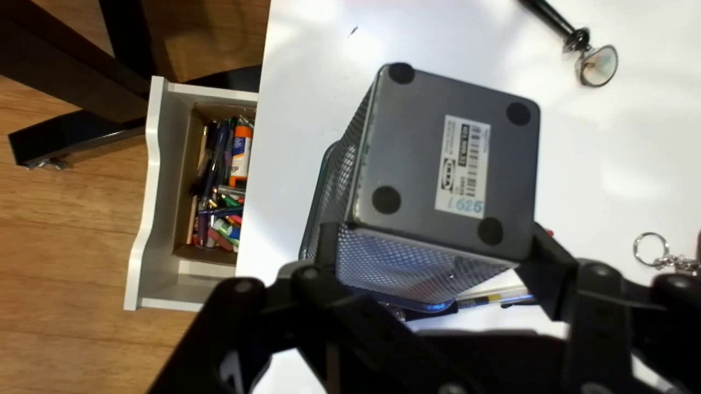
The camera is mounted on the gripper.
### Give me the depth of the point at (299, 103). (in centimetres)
30.5 centimetres.

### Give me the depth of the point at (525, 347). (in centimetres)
9.1 centimetres.

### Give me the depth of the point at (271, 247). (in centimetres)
30.4 centimetres.

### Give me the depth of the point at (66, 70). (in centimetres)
59.6 centimetres.

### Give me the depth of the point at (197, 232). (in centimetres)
63.4 centimetres.

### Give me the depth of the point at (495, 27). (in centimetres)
30.5 centimetres.

